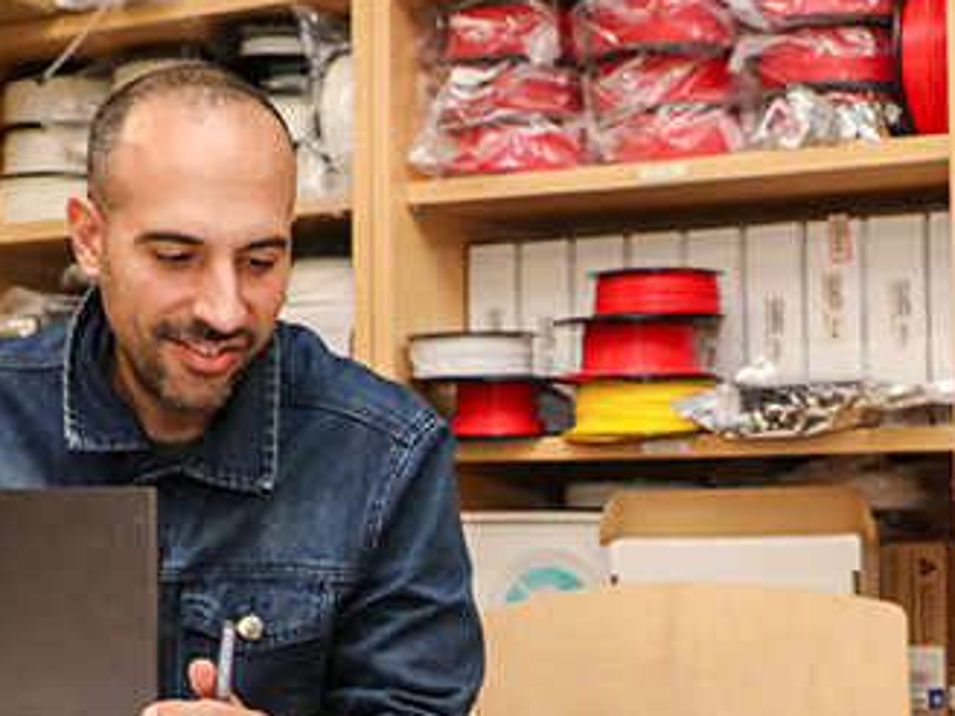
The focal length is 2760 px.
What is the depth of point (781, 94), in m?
2.485
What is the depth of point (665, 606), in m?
2.019
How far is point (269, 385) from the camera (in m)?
2.017
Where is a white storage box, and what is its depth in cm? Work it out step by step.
Position in the image: (743, 537)
Edge pixels: (601, 531), (874, 545)
Size in the image = sqrt((874 - 601)^2 + (545 - 531)^2) = 273 px
Physical size: about 24.8 cm
Depth = focal length * physical size / size in the image = 2760 * 24.8 / 273 = 250.7 cm
